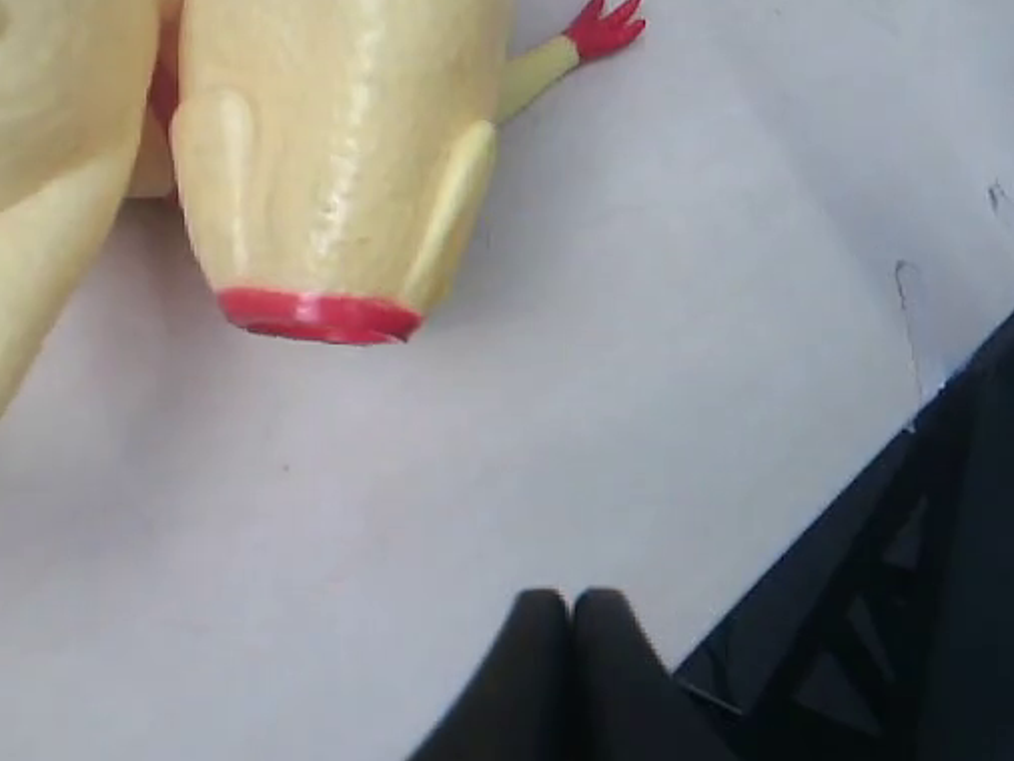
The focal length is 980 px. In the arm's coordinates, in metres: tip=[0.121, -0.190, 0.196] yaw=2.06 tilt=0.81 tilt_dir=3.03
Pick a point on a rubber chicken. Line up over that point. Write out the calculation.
Rubber chicken: pixel (327, 99)
Spot straight below the gripper: (207, 674)
Offset right in the image ≈ -0.008 m (measured parallel to the ground, though from here the point appears right of the landing spot)
Offset up in the image ≈ 0.128 m
Image right, in the arm's axes = (cos(yaw), sin(yaw)) = (cos(2.06), sin(2.06)) = (-0.470, 0.883)
Image up, in the arm's axes = (-sin(yaw), cos(yaw)) = (-0.883, -0.470)
Move = offset right * image right + offset up * image up = -0.008 * (-0.470, 0.883) + 0.128 * (-0.883, -0.470) = (-0.109, -0.067) m
Target = tip + move = (0.121, -0.190) + (-0.109, -0.067) = (0.012, -0.257) m
Distance to move = sqrt((-0.109)^2 + (-0.067)^2) = 0.128 m
Lined up before moving (within 0.02 m)? 0.128 >= 0.02, so no
